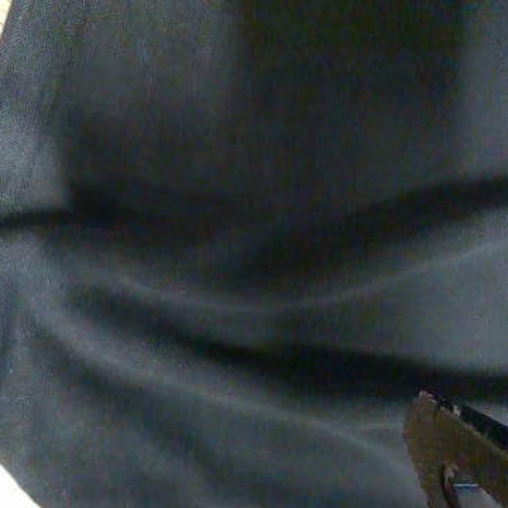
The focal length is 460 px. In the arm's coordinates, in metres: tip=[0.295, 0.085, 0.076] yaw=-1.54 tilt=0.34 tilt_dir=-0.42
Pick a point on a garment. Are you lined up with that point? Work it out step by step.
Garment: at (288, 223)
Where the gripper would land: (156, 305)
Gap right in the image ≈ 0.053 m
Gap up in the image ≈ 0.032 m
Image right, in the arm's axes = (cos(yaw), sin(yaw)) = (cos(-1.54), sin(-1.54)) = (0.031, -1.000)
Image up, in the arm's axes = (-sin(yaw), cos(yaw)) = (1.000, 0.031)
Move = gap right · image right + gap up · image up = 0.053 · (0.031, -1.000) + 0.032 · (1.000, 0.031) = (0.034, -0.052) m
New position = tip + move = (0.295, 0.085) + (0.034, -0.052) = (0.329, 0.033) m
Length of the move = √(0.034² + (-0.052)²) = 0.062 m
Lined up (within 0.02 m)? 0.062 ≥ 0.02, so no
